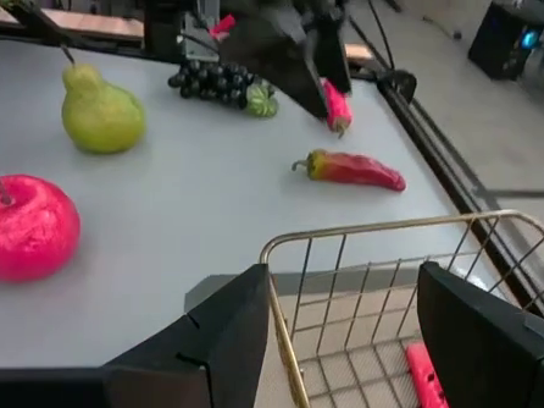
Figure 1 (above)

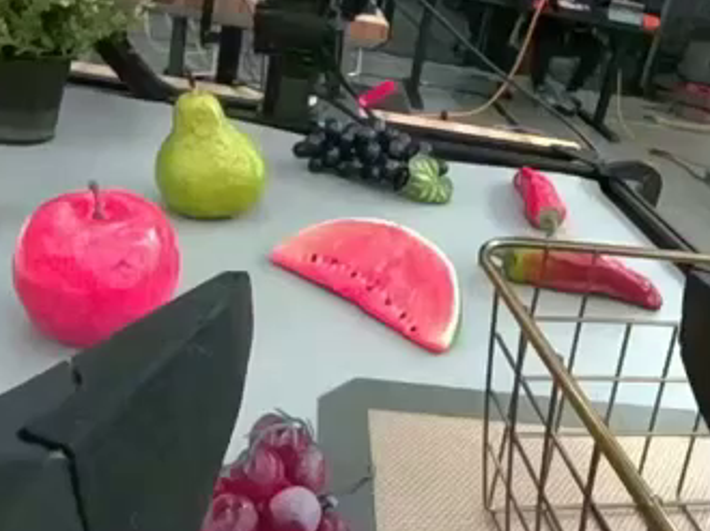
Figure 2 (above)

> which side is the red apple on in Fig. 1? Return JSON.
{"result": "left"}
